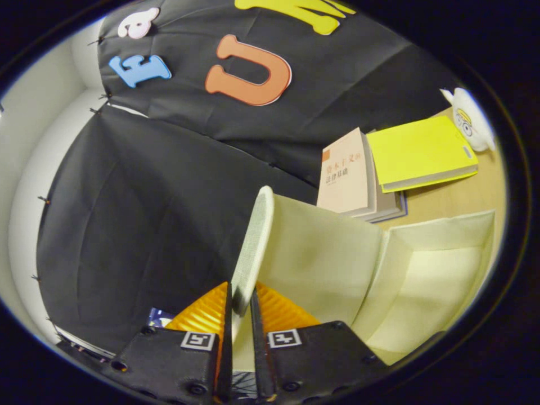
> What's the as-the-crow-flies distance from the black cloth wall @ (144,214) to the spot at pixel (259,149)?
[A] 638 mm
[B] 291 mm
[A]
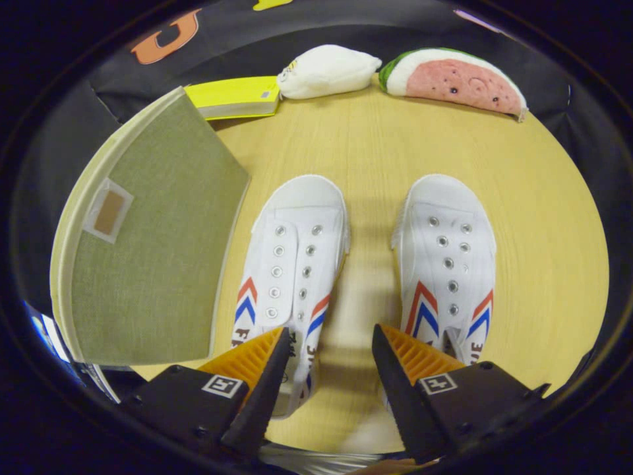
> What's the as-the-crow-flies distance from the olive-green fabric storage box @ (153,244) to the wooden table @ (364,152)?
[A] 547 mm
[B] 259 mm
[B]
